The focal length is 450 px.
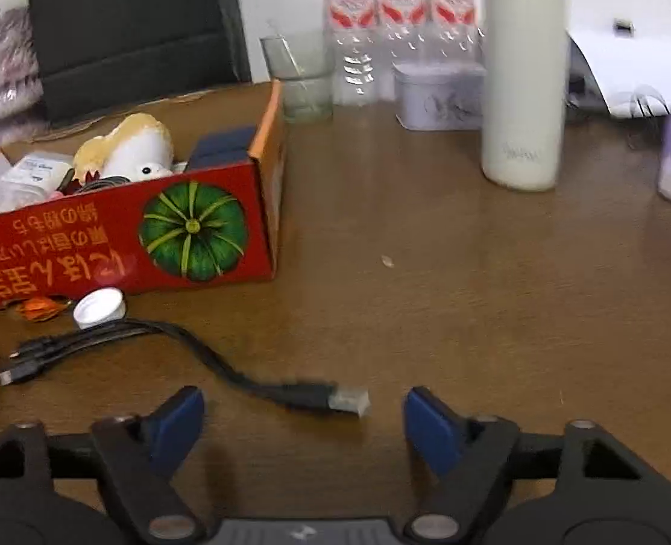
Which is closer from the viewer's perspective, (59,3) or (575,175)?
(575,175)

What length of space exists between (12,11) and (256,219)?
0.51 m

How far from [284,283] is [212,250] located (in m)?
0.04

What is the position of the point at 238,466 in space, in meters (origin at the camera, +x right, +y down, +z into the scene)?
(-0.035, 0.072, 0.152)

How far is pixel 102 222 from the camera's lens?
0.21 meters

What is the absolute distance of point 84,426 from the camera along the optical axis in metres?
0.17

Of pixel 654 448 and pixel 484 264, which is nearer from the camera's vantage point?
pixel 654 448

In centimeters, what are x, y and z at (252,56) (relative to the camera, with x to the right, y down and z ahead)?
(-10.7, -28.9, 54.3)

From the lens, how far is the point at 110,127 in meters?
0.39

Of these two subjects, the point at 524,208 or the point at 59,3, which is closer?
the point at 524,208

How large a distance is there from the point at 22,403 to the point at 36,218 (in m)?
0.10

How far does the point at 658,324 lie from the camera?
190 millimetres

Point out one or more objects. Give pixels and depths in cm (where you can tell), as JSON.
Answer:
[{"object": "thermos", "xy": [521, 53], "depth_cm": 26.5}, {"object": "box", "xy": [93, 252], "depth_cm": 22.3}, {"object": "cable", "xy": [190, 342]}, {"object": "white cap", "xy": [98, 307], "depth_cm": 22.3}]

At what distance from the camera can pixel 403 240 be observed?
272mm

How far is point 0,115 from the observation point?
0.44 metres

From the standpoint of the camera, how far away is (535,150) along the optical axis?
0.30m

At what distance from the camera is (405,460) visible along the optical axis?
0.15 metres

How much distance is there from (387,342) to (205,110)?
306 mm
